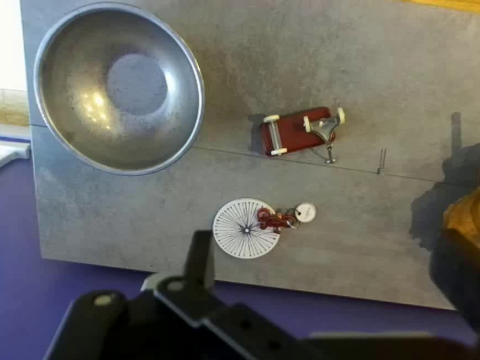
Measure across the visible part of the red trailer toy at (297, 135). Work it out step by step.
Real size ≈ 9.8 cm
Endpoints: (260, 135), (335, 135)
Size in pixels = 335 - 260 = 75 px
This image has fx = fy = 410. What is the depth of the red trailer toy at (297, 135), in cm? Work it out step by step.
Distance = focal length * real size / size in pixels = 410 * 9.8 / 75 = 53.6 cm
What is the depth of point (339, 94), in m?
0.541
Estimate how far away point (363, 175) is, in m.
0.586
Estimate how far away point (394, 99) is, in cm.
54.2
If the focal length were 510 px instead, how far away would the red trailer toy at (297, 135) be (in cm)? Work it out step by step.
Distance = focal length * real size / size in pixels = 510 * 9.8 / 75 = 66.6 cm
